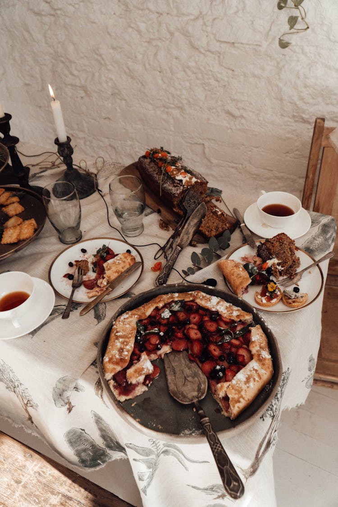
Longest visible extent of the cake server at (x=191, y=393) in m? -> 0.263
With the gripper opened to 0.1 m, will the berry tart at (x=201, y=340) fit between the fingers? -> no
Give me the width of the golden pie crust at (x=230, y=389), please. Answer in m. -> 0.288
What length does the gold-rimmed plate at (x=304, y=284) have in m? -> 0.205
